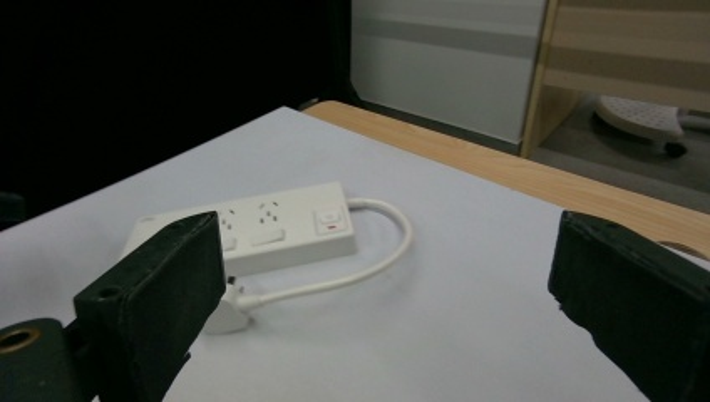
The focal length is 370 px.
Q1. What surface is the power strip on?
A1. A white-topped table

Q2. closer to camera: the point at (253, 314) or the point at (362, 185)?
A2. The point at (253, 314).

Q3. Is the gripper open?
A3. Yes, it's open.

Q4. What's the camera depth reading for the point at (689, 44) (mm)?
A4. Around 977 mm.

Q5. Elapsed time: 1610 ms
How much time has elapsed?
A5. 1610 ms

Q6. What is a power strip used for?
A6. Powering several electrical devices

Q7. What's the camera's distance to the strip at (252, 225) (mm)?
A7. Around 344 mm.

